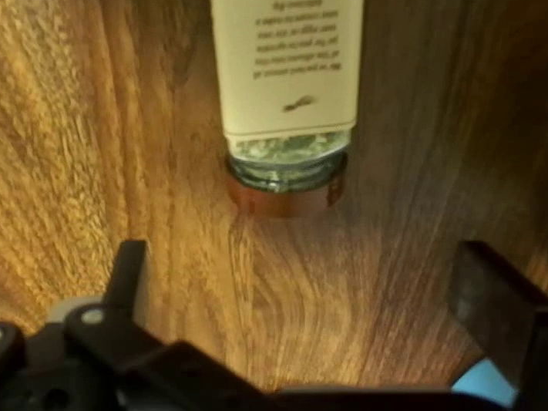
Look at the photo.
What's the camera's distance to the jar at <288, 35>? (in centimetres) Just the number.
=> 16.1
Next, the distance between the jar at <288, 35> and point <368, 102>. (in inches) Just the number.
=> 3.0
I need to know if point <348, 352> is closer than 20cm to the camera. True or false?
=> false
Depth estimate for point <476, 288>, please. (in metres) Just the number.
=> 0.156
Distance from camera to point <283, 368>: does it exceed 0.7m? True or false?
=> false
